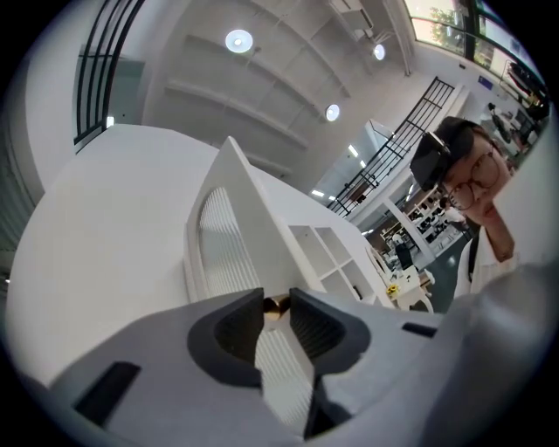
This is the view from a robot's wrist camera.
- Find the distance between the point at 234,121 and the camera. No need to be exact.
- 11 ft
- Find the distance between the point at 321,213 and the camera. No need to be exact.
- 6 ft
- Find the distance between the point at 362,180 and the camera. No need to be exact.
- 15 ft
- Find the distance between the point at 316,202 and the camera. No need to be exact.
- 7 ft
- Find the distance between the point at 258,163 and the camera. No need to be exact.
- 17 ft
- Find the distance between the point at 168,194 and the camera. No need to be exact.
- 2 ft
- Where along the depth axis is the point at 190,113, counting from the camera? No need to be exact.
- 9 ft
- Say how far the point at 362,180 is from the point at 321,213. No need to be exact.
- 13 ft
